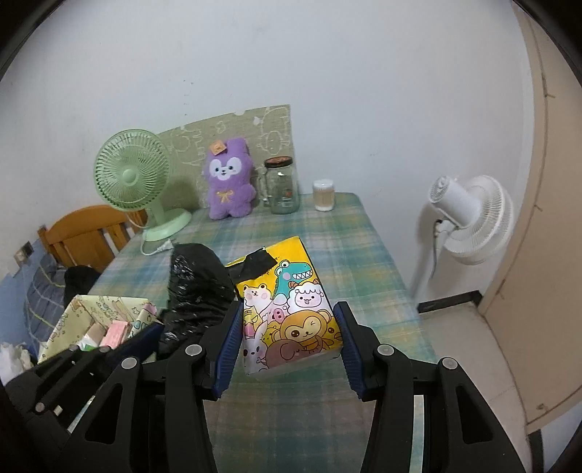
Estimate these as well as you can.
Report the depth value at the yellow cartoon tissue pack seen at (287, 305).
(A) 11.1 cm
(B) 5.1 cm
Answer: (A)
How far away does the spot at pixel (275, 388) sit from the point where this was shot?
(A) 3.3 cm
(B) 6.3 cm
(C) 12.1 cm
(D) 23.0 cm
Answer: (D)
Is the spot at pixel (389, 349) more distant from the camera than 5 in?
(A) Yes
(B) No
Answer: (B)
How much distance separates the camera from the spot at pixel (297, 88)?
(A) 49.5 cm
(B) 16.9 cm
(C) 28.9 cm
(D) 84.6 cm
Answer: (A)
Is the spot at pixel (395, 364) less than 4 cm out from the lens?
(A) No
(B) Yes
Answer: (A)
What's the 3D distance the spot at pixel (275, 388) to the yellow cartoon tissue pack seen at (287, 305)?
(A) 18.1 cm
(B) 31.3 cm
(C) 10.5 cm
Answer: (A)
